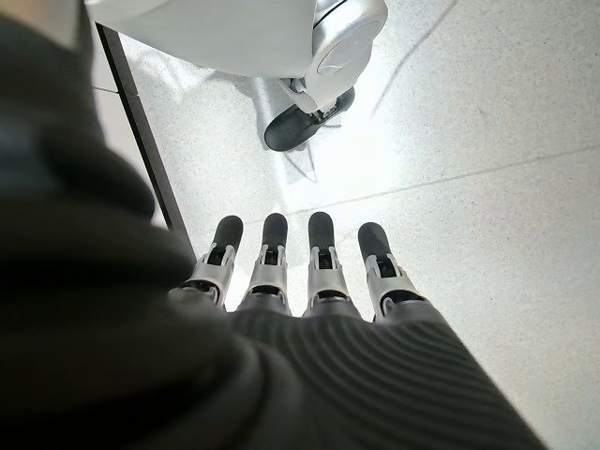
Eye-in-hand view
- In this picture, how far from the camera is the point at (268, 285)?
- 102 millimeters
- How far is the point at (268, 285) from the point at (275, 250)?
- 28 millimeters
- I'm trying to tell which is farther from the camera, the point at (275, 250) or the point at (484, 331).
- the point at (484, 331)
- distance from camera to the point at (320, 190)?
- 555 millimeters
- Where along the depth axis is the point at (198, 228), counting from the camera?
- 616 millimeters
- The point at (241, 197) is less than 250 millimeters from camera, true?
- no
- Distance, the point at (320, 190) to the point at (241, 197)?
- 163 millimeters
